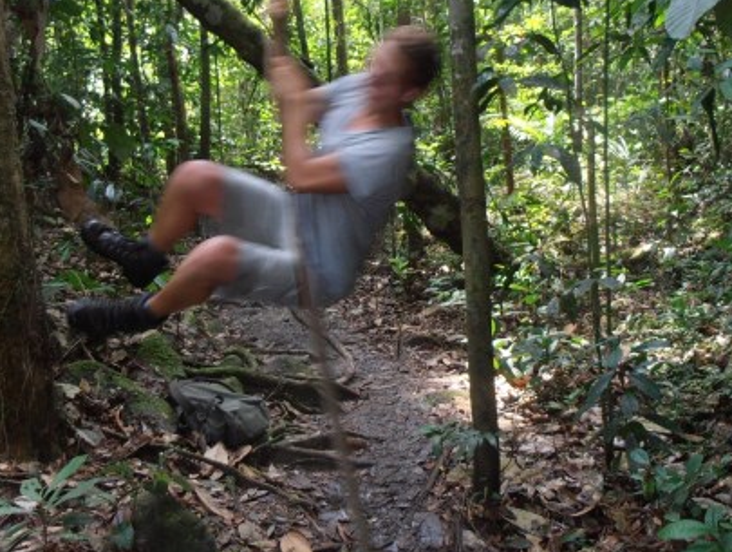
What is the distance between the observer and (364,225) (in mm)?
2925

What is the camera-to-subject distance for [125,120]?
9.07m

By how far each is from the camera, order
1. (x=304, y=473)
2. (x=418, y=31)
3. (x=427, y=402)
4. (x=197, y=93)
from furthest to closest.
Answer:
(x=197, y=93), (x=427, y=402), (x=304, y=473), (x=418, y=31)

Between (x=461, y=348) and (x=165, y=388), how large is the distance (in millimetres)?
3028

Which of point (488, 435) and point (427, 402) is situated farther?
point (427, 402)

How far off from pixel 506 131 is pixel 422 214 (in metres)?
2.40

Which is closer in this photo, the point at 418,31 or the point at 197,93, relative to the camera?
the point at 418,31

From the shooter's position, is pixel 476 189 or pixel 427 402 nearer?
pixel 476 189

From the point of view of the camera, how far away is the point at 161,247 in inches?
136

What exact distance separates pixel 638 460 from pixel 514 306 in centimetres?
336

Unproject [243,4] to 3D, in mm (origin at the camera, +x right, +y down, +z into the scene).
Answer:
(-1477, -3267, 8746)

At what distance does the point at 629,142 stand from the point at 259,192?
7770 millimetres

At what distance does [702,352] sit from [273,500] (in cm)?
311

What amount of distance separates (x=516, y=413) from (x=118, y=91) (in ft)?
18.6

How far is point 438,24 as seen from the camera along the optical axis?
761cm

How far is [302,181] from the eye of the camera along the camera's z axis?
8.50 ft

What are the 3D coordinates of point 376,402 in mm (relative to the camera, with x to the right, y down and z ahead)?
(90, 961, 5691)

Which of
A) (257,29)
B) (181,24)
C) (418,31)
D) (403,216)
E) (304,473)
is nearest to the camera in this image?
(418,31)

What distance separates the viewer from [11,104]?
301 centimetres

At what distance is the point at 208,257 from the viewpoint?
3163 mm

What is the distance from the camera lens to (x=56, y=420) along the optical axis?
10.8 feet

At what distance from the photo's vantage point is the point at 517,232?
7.64 metres

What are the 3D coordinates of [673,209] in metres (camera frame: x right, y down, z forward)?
(3.32, -0.72, 7.66)
